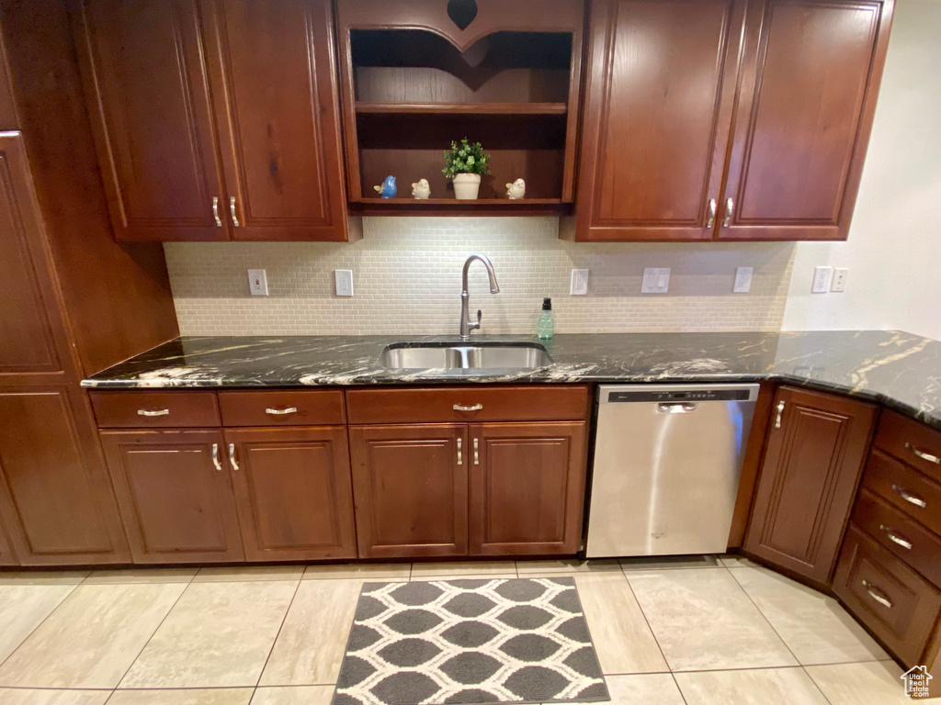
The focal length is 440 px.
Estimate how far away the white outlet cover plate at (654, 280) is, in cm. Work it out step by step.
Opposite edges: (642, 281), (669, 281)
True span ≈ 12.7 cm
Span in pixels = 669 − 642 = 27 px
Depth = focal length × true span ÷ span in pixels = 440 × 12.7 ÷ 27 = 207.0 cm
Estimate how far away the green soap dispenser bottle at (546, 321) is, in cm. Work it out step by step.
Opposite edges: (545, 297), (545, 340)
True span ≈ 19.9 cm
Span in pixels = 340 − 297 = 43 px
Depth = focal length × true span ÷ span in pixels = 440 × 19.9 ÷ 43 = 203.6 cm
